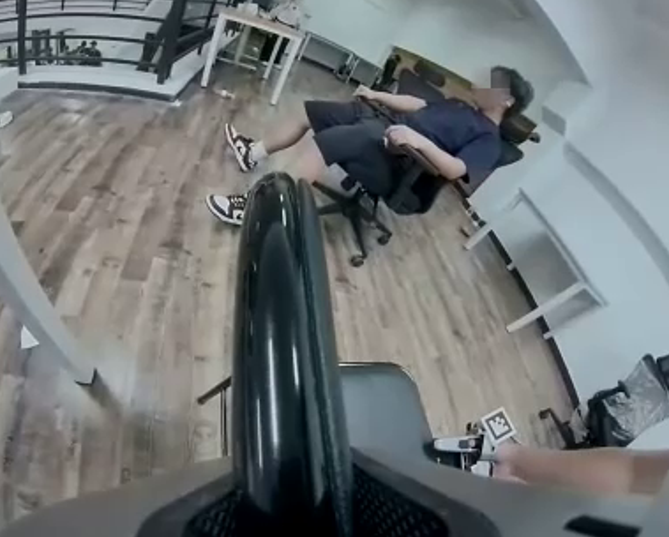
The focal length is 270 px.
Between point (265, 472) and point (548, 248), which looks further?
point (548, 248)

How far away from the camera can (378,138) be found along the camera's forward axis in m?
1.079

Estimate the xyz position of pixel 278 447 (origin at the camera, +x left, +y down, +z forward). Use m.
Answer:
(0.014, 0.046, 0.058)

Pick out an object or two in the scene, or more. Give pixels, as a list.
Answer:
- office chair [412,191]

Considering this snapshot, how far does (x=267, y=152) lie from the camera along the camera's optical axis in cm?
144.8

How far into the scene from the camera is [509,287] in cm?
258.5

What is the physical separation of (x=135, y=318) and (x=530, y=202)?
2.670 m

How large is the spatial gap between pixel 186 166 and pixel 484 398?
2.103 metres

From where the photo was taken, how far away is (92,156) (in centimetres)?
105.6

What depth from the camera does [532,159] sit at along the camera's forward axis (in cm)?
277.1

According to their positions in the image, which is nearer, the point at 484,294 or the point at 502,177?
the point at 484,294

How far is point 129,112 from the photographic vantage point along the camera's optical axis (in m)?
1.443

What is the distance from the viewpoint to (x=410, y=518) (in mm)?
54

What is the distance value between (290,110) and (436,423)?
9.805ft

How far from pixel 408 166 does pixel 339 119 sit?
414 mm

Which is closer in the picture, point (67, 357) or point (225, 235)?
point (67, 357)

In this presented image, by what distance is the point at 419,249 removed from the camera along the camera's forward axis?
1.959 m

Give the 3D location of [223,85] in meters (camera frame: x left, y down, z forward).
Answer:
(1.061, -1.900, 2.392)
